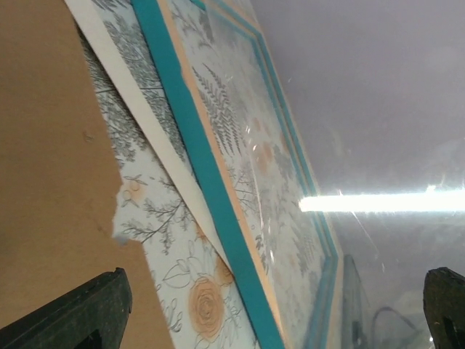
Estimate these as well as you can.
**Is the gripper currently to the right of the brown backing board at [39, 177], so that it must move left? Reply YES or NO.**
YES

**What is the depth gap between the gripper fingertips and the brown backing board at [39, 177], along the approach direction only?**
39 millimeters.

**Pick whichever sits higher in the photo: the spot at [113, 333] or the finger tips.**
The finger tips.

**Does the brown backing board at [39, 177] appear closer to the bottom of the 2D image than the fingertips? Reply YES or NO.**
NO.

